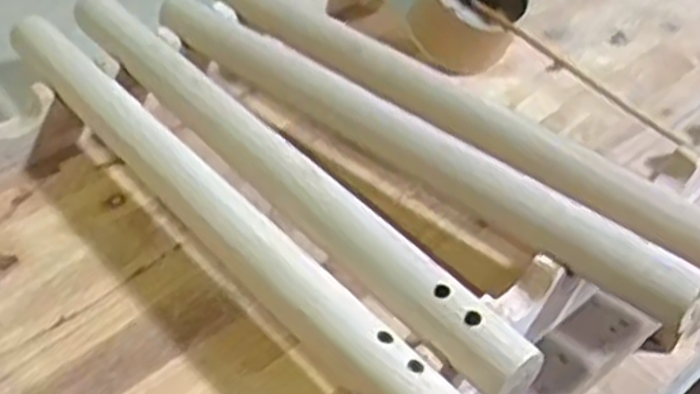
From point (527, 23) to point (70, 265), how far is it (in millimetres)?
416

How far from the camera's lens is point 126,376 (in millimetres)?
532

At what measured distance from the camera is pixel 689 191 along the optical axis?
0.606m

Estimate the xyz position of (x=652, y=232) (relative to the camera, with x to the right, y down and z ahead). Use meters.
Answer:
(0.179, 0.021, 0.533)

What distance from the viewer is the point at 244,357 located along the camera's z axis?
54.2 centimetres

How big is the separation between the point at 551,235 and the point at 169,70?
28.0 centimetres

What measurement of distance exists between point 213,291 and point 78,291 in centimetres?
8.4

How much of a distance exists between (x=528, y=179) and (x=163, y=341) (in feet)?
0.797

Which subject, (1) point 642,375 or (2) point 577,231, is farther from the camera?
(1) point 642,375

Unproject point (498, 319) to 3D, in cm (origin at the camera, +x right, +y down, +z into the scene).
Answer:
(8.0, 6.6, 48.7)

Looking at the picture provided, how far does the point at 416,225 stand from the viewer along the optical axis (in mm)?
622

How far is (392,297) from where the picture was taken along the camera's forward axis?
515 mm

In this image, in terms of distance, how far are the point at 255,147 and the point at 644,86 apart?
345mm

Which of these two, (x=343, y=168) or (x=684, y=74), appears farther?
(x=684, y=74)

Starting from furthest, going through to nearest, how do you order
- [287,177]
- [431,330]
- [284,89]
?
[284,89], [287,177], [431,330]

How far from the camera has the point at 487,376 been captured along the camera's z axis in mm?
470

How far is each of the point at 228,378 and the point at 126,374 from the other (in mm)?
59

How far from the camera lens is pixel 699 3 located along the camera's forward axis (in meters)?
0.798

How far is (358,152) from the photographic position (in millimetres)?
644

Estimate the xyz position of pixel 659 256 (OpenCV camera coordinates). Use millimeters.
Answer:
(178, 34, 518)

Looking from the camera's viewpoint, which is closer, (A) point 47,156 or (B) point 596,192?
(B) point 596,192

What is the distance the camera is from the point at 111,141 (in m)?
0.597

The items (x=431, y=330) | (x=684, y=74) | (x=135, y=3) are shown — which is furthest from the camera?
(x=135, y=3)
